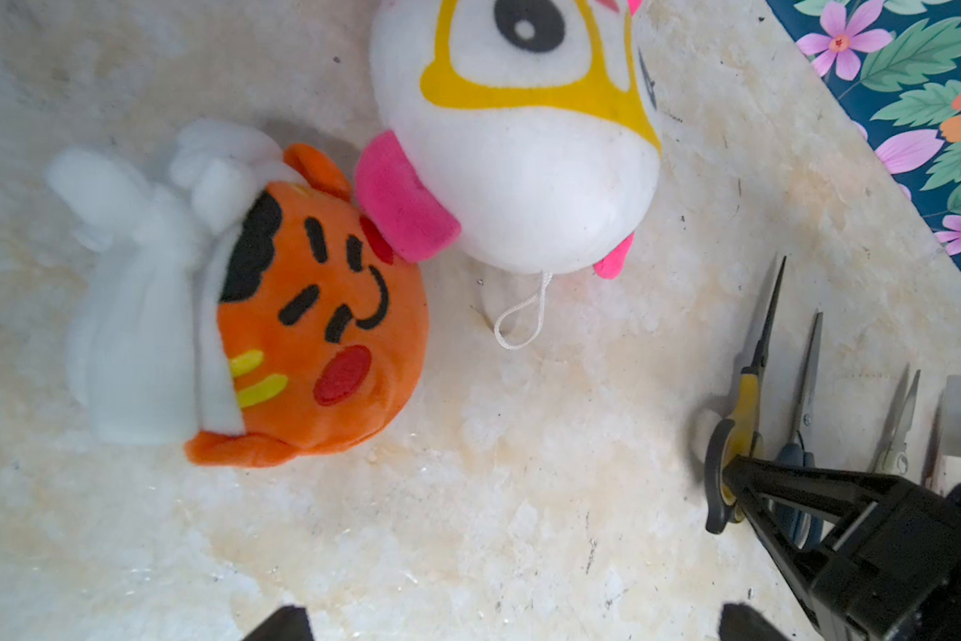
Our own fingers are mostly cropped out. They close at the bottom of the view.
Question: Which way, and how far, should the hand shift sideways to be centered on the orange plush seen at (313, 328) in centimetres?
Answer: left: 6.0

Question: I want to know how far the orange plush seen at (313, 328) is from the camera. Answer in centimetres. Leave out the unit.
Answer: 12.3

